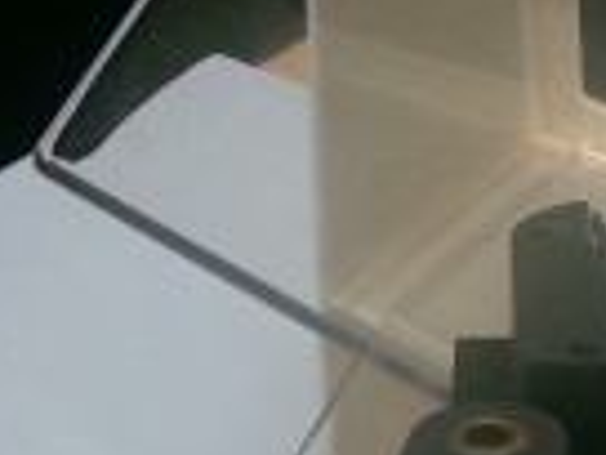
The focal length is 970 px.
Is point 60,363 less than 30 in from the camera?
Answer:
yes
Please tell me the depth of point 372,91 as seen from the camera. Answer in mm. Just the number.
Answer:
221
